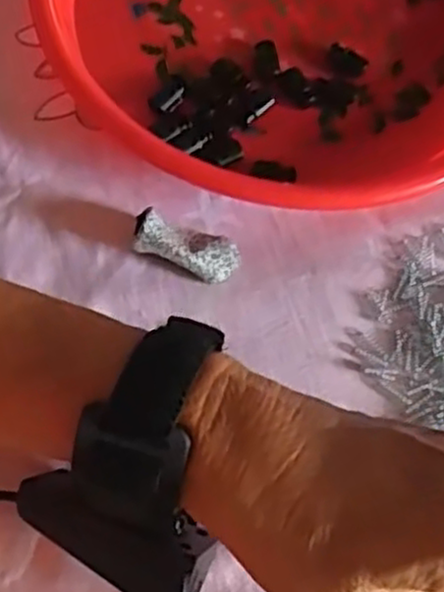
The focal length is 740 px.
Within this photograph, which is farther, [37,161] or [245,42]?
[245,42]

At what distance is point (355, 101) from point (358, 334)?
121 millimetres

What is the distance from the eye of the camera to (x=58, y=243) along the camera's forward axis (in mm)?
332

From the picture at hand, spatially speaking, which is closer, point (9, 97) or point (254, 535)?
point (254, 535)

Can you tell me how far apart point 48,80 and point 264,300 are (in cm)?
15.5

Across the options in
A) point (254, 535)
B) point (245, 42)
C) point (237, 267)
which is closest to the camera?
point (254, 535)

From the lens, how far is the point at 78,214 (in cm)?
33.8

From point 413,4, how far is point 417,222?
0.421ft

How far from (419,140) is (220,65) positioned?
0.104 m

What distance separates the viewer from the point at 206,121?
1.175 ft

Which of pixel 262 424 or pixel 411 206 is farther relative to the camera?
pixel 411 206

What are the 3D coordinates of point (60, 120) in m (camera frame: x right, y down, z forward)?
(-0.079, -0.086, 0.360)

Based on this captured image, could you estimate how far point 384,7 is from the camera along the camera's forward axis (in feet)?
1.323

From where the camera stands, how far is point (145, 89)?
0.370 meters

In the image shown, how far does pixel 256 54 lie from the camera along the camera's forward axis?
0.377m

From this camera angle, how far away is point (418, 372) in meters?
0.331

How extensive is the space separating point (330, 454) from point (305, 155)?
183mm

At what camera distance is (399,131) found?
37.6cm

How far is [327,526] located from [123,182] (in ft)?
0.649

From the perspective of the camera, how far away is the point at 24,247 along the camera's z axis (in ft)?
1.085

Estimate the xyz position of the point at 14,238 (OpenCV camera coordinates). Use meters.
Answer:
(-0.095, -0.026, 0.331)

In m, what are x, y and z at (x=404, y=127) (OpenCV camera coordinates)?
(0.088, -0.082, 0.378)

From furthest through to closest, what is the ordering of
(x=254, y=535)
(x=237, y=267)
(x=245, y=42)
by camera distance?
(x=245, y=42) > (x=237, y=267) > (x=254, y=535)
